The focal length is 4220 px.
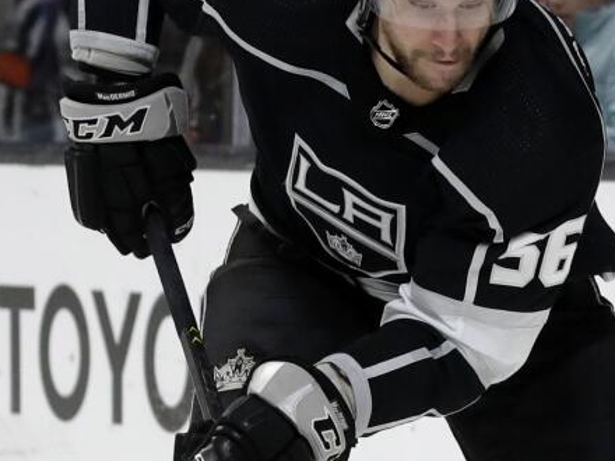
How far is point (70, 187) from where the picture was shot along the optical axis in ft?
19.5

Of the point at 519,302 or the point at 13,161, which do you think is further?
the point at 13,161

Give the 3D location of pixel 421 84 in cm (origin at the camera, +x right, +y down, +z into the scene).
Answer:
(13, -17, 494)

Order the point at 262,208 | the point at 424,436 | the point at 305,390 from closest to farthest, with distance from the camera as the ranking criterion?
the point at 305,390 → the point at 262,208 → the point at 424,436

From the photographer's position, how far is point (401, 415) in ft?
15.8

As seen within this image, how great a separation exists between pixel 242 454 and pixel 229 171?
364 centimetres

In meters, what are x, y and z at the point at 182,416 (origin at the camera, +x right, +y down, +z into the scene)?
(-0.24, 0.36, 8.27)

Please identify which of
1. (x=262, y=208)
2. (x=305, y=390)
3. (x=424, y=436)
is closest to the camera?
(x=305, y=390)

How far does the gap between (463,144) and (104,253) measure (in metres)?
3.69

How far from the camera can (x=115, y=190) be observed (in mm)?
5835

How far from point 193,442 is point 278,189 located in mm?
1011

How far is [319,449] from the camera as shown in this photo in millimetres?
4605

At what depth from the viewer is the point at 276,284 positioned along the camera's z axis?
18.5ft

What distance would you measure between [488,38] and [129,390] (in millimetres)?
3546

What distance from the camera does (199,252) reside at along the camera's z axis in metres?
8.23

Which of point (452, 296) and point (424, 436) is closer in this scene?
point (452, 296)

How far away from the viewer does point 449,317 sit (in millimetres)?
4936

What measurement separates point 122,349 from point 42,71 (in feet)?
2.90

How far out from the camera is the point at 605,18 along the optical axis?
752 cm

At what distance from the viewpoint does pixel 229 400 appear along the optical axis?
208 inches

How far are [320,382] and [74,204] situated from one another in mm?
1280

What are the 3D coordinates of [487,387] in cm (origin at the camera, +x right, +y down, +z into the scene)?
(22, 19, 516)

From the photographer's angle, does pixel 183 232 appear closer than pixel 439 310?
No
